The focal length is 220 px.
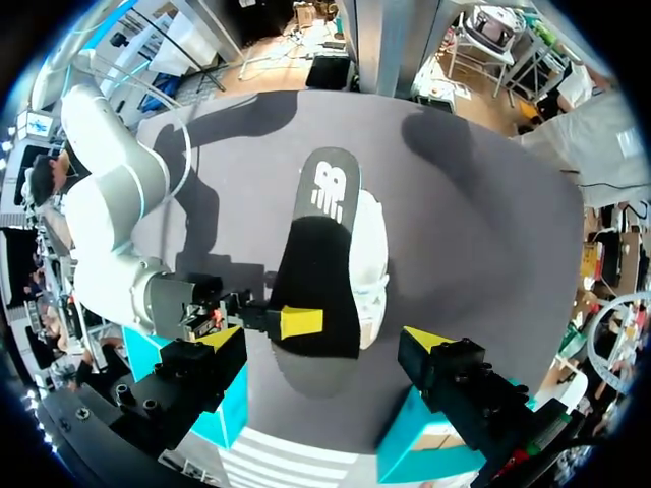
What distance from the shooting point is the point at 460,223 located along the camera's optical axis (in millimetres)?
381

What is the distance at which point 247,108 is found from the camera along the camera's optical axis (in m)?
0.437

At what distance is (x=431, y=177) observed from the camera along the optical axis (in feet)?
1.267

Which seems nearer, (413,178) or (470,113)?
(413,178)

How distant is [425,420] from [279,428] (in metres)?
0.425

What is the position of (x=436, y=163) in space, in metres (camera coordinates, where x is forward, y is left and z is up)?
(0.383, -0.239, 0.181)

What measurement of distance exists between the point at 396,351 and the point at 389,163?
0.396 m

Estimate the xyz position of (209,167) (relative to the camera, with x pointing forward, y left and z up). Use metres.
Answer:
(0.458, 0.287, 0.206)

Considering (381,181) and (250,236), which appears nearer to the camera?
(381,181)

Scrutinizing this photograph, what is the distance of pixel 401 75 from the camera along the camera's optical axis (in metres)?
0.554

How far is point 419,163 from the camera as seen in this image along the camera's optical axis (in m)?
0.389

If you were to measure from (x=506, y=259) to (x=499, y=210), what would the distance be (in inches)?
4.46

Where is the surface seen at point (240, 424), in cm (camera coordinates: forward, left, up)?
(42.3, 23.4, -49.6)

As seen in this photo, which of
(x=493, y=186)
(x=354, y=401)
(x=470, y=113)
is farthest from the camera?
(x=470, y=113)

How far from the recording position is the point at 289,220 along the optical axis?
432 mm

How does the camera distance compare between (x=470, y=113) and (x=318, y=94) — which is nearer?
(x=318, y=94)

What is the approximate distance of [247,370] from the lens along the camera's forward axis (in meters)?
0.464

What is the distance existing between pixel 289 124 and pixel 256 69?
1484 mm

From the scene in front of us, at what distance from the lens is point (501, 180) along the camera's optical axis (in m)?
0.357

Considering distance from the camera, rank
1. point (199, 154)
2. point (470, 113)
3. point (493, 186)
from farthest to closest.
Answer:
point (470, 113) → point (199, 154) → point (493, 186)

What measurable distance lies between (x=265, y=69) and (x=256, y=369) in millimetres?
1893

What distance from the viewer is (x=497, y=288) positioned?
1.212ft

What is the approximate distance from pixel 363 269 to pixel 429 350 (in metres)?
0.254
